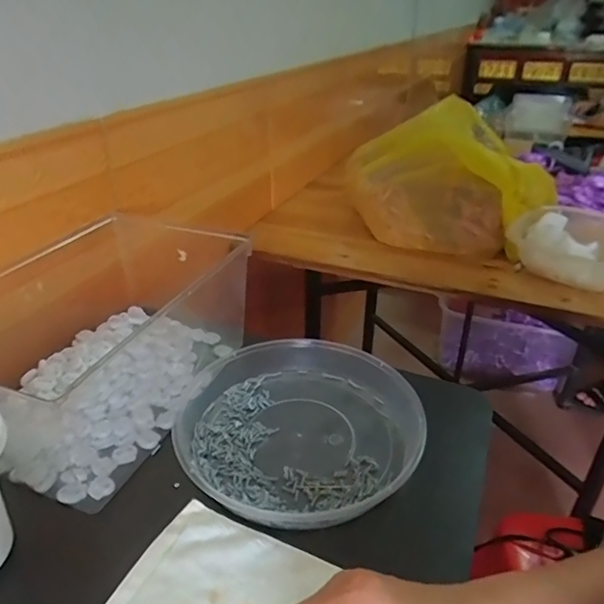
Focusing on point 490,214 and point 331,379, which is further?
point 490,214

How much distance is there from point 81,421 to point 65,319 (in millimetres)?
181

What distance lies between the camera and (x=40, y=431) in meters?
0.48

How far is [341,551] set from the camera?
558mm

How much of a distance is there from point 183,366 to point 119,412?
3.59 inches

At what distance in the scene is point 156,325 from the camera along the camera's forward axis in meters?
0.63

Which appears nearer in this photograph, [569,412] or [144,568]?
[144,568]

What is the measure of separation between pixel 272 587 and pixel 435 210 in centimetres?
68.1

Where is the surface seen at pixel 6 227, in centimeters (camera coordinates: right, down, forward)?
(-31.5, -7.9, 53.3)

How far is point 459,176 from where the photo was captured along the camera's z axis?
2.956 feet

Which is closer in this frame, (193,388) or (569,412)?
(193,388)

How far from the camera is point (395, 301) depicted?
1.78m

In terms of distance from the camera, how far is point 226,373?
57.1cm

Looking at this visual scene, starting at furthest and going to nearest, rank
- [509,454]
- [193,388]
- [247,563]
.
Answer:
[509,454] → [193,388] → [247,563]

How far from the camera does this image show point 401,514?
0.56m

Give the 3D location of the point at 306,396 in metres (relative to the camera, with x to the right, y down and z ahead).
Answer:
(0.004, 0.105, 0.552)

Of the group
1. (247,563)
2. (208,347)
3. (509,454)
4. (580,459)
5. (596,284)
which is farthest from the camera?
(580,459)

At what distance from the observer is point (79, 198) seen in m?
0.62

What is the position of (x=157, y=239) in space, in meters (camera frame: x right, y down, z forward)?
(-0.195, -0.084, 0.673)

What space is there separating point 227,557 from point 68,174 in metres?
0.46

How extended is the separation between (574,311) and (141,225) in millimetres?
643

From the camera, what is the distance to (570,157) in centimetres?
132.0

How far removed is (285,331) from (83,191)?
731mm
